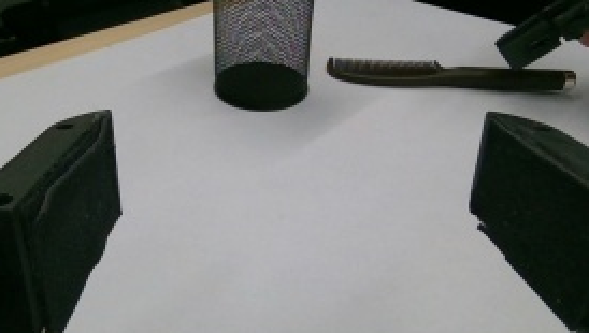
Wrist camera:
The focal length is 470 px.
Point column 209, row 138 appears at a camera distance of 34.7 cm.
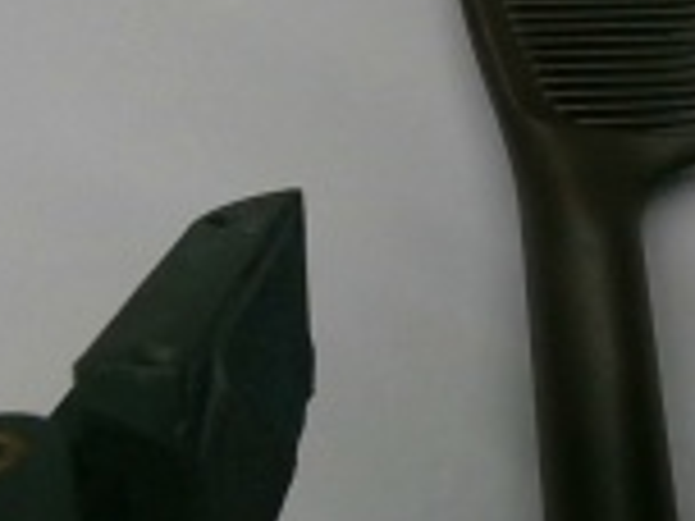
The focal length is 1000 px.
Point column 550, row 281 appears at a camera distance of 14.7 cm.
